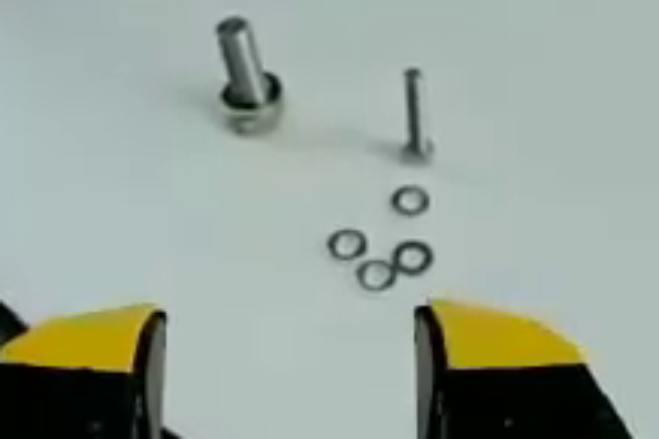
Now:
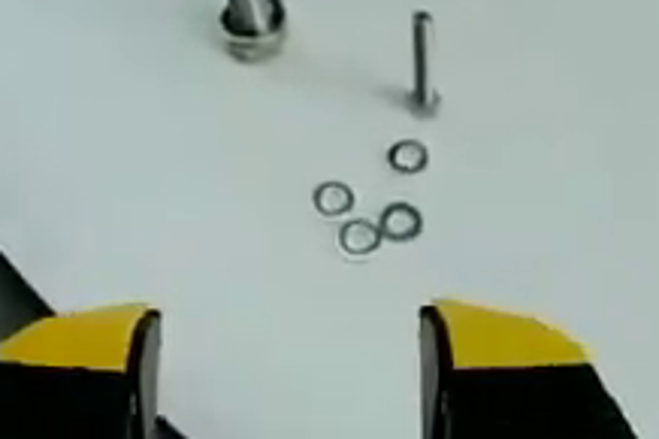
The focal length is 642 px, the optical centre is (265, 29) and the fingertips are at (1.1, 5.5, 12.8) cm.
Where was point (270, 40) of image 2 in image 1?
[269, 112]
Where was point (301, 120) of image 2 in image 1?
[305, 181]
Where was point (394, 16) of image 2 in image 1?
[386, 76]
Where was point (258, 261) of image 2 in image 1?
[282, 308]
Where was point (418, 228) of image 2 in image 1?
[429, 261]
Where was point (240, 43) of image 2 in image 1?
[240, 117]
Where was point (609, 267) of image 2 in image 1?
[606, 275]
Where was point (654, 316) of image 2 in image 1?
[653, 311]
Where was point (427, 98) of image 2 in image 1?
[422, 147]
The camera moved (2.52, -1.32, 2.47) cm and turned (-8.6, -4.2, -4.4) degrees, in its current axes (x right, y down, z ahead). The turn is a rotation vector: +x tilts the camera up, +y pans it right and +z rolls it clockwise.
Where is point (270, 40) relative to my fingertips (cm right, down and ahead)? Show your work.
Same point in image 1: (269, 112)
Lens distortion: small
With the camera's turn undone = (269, 112) rotated by (8.6, 4.2, 4.4) degrees = (313, 17)
Disparity in x = 313 − 270 = 43 px
Pixels from centre = 313 − 265 = 48 px
Depth = (focal length × move right − pixels from centre × move ahead) / disparity = (642 × 2.52 − 48 × 2.47) / 43 = (1617.84 − 118.56) / 43 = 1499.28 / 43 = 34.9 cm
Right of the camera = (x − centre x) × depth / focal length = (270 − 265) × 34.9 / 642 = 0.3 cm
Down from the camera = (y − centre y) × depth / focal length = (40 − 29) × 34.9 / 642 = 0.6 cm
From the fingertips = (right, down, depth) − fingertips = (0.3, 0.6, 34.9) − (1.1, 5.5, 12.8) = (-0.8, -4.9, 22.1) cm
If I closed now, would that point be between the fingertips? no
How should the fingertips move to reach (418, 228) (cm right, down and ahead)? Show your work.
Same point in image 1: (429, 261)
Lens distortion: too large to triangulate
Depth ≈ 25.9 cm
Right of the camera ≈ 6.5 cm
Down from the camera ≈ 8.5 cm
From the fingertips = (right, down, depth) − fingertips = (6.5, 8.5, 25.9) − (1.1, 5.5, 12.8) = (5.4, 3.0, 13.1) cm
If I closed now, would that point be between the fingertips? no
